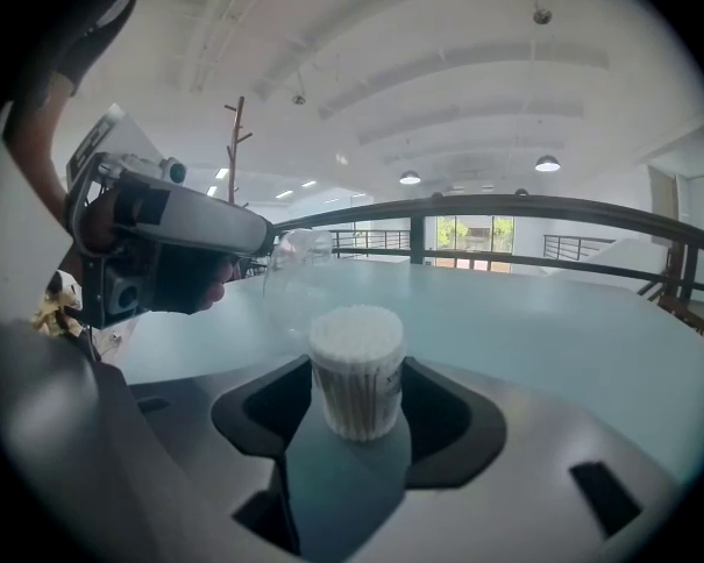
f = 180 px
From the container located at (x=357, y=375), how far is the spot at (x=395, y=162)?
5.57 meters
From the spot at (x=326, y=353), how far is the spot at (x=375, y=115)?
4.62 meters
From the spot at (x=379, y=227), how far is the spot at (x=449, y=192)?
2.77 meters
